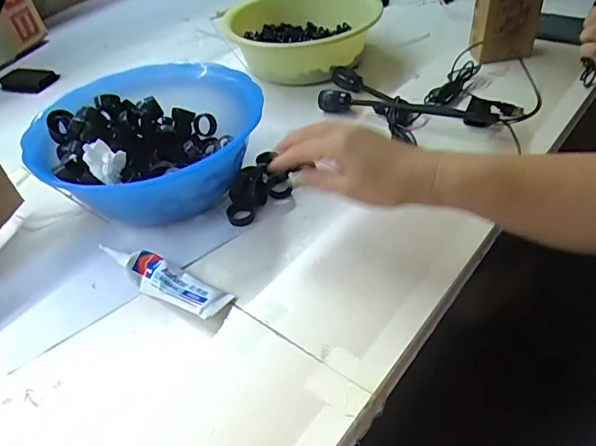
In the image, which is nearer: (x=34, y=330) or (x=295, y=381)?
(x=295, y=381)

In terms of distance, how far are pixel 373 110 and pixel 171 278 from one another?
34.0cm

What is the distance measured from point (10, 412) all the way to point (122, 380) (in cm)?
8.5

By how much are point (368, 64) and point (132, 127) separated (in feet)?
1.48

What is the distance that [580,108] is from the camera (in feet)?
1.88

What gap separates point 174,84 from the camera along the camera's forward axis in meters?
0.58

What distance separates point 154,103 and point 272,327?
331 millimetres

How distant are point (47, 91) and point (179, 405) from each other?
2.109ft

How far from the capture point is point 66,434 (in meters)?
0.36

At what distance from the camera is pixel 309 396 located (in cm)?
35.7

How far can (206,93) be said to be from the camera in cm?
57.6

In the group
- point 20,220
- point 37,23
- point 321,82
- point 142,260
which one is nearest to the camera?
point 142,260

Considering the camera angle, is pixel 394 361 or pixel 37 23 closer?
pixel 394 361

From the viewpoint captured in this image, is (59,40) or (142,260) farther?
(59,40)

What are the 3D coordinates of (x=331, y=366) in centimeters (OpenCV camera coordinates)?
(2.6, 11.1, 37.2)

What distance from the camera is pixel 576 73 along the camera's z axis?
0.65 metres

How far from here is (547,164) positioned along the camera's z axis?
368 millimetres

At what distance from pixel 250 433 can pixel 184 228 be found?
234mm

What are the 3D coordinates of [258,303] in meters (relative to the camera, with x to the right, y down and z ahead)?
(-0.035, 0.072, 0.428)

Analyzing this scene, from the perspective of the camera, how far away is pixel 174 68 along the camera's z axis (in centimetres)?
57.1

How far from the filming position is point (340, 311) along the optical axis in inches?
15.88

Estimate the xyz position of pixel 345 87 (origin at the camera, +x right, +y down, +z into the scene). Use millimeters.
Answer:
(69, -194, 688)

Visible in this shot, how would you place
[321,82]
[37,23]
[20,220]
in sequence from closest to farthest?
[20,220] < [321,82] < [37,23]
